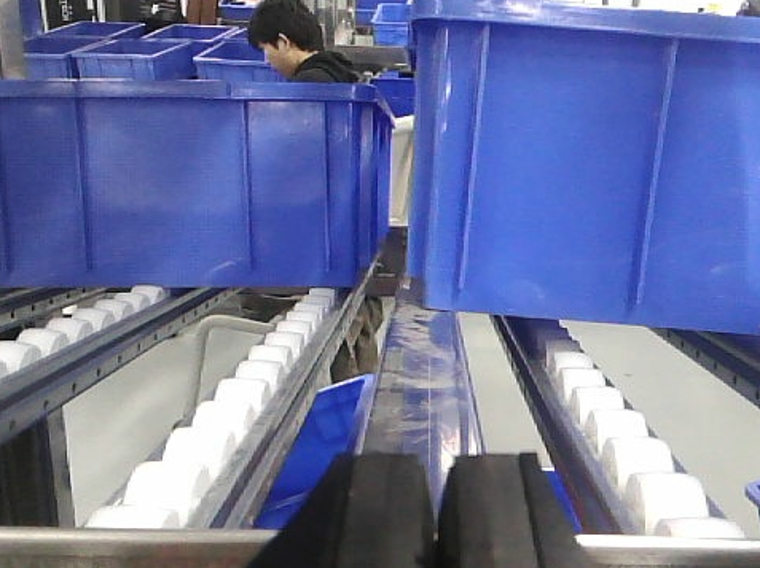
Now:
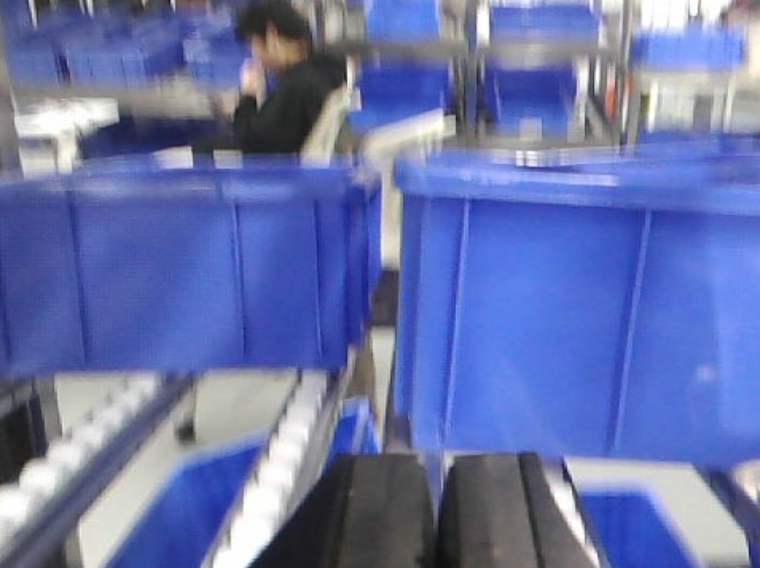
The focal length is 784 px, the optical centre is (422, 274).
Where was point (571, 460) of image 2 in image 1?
[565, 317]
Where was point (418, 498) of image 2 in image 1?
on the gripper
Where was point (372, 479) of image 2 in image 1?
on the gripper
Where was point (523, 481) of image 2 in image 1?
on the gripper
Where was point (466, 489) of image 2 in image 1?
on the gripper
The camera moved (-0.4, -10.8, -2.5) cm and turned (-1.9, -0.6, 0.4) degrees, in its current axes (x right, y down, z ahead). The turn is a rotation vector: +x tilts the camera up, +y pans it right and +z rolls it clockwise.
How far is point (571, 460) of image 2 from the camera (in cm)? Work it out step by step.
Match in image 1: (565, 317)
Lens distortion: small
Corrected for the turn = (565, 317) rotated by (1.9, 0.6, -0.4) degrees = (574, 290)
Shift in y = 290 − 460 = -170 px
Pixels from centre = 290 − 274 = 16 px
Depth = (focal length × move down − pixels from centre × move ahead) ÷ shift = (784 × (-10.8) − 16 × (-2.5)) ÷ (-170) = (-8467.2 − (-40)) ÷ (-170) = -8427.2 ÷ (-170) = 49.6 cm
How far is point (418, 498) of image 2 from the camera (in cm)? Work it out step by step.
Match in image 1: it moves with the camera, so can't triangulate
Depth ≈ 9.4 cm
